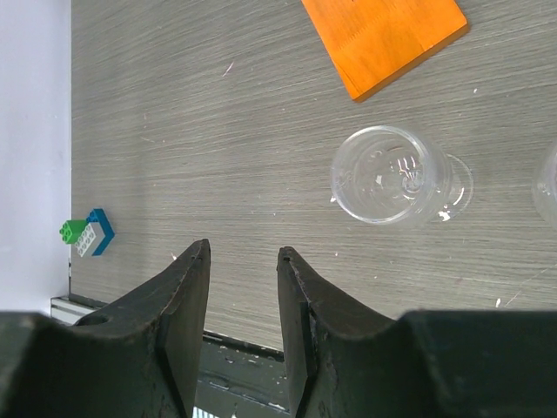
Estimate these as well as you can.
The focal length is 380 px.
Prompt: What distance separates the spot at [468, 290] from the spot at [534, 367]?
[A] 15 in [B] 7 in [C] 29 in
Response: A

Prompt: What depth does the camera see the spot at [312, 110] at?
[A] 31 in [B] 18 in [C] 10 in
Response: B

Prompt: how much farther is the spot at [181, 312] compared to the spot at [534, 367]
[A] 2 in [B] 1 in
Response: A

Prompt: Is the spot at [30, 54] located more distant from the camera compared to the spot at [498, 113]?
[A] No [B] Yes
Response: B

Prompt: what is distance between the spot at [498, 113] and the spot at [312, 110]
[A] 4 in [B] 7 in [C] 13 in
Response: B

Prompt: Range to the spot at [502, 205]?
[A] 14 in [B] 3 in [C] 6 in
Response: A

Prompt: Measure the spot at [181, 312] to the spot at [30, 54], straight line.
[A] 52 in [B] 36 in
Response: B

